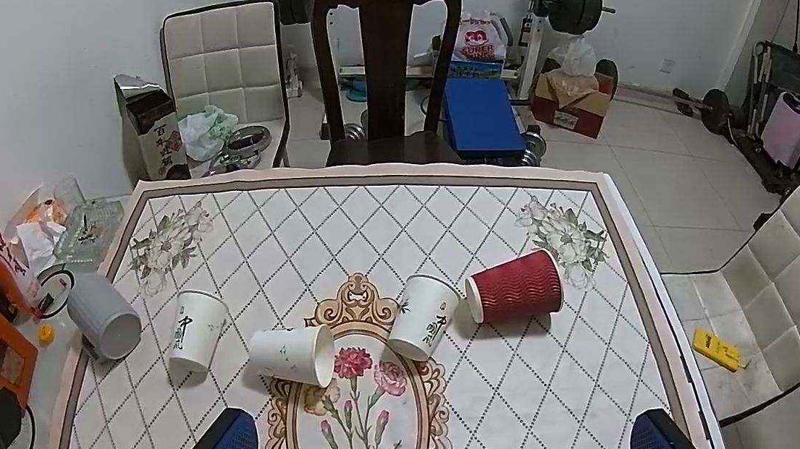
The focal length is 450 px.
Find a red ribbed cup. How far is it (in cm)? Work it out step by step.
Pixel: (525, 287)
Opposite edges: (471, 309), (559, 276)
Apparent size = √((559 − 471)² + (309 − 276)²) = 94 px
Real size ≈ 11.9 cm
Distance = focal length × real size / apparent size = 450 × 11.9 / 94 = 57.0 cm
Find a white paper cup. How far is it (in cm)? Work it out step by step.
Pixel: (429, 300)
Opposite edges: (401, 355), (439, 279)
Apparent size = √((439 − 401)² + (355 − 279)²) = 85 px
Real size ≈ 10.1 cm
Distance = focal length × real size / apparent size = 450 × 10.1 / 85 = 53.5 cm
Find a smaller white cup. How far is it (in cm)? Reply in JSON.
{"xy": [200, 319], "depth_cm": 48.7}
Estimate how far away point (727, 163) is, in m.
2.28
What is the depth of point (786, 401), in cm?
130.5
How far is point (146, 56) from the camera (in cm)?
101.7
